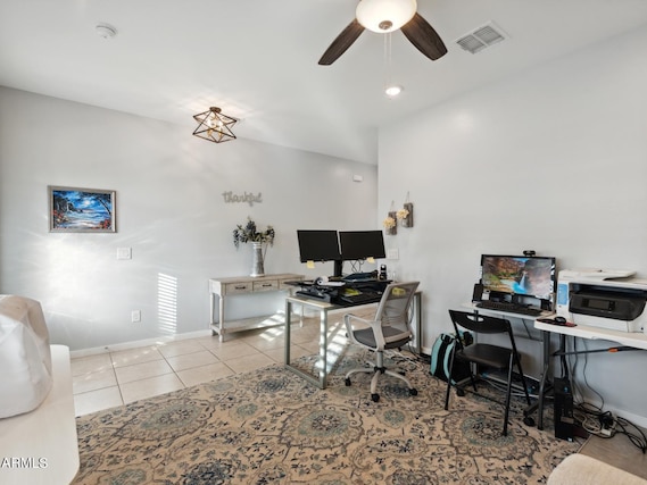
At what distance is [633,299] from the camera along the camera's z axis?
2.07 m

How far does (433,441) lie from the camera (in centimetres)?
216

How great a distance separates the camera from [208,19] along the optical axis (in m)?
2.27

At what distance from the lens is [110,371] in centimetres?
330

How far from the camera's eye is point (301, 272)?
5.40 m

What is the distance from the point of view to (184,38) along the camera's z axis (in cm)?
247

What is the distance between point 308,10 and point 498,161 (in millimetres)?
2131

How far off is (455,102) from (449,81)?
0.39 metres

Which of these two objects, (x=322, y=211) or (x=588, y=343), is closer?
(x=588, y=343)

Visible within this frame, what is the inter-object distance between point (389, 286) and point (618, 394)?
6.06ft

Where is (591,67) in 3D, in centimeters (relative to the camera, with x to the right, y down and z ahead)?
(209, -137, 257)

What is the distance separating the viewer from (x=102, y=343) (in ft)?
12.4

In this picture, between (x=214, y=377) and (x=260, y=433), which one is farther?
(x=214, y=377)

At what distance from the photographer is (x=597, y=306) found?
7.13 ft

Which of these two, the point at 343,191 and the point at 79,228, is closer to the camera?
the point at 79,228

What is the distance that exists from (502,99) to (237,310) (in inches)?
159

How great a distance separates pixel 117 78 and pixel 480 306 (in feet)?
12.6

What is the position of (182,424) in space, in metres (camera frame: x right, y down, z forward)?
(-1.00, 1.30, 2.38)

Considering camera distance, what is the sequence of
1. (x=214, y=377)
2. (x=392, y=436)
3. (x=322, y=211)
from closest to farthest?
(x=392, y=436), (x=214, y=377), (x=322, y=211)

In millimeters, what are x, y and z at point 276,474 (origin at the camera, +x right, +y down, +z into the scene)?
(-263, 1310, 1880)

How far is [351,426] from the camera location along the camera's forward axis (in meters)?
2.33

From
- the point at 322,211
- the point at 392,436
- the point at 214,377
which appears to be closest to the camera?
the point at 392,436

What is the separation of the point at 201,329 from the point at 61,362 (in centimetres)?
300
